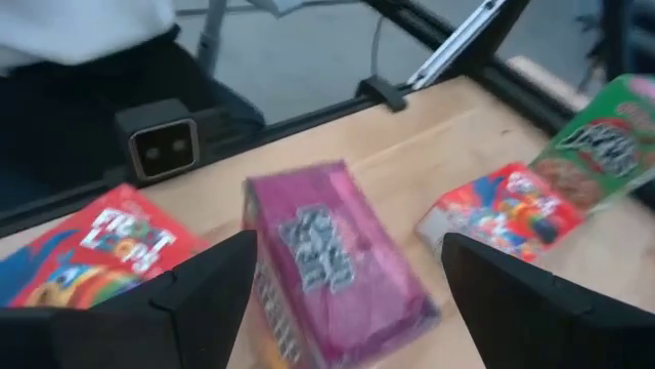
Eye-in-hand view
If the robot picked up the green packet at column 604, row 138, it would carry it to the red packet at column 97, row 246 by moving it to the left in the frame.
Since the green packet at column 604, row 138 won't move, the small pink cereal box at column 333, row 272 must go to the right in the image to meet it.
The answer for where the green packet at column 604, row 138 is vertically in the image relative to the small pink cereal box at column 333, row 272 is up.
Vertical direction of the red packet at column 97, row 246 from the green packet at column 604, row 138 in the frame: down
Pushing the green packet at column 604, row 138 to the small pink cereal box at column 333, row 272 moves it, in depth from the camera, closer
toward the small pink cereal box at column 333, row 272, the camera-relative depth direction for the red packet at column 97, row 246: closer
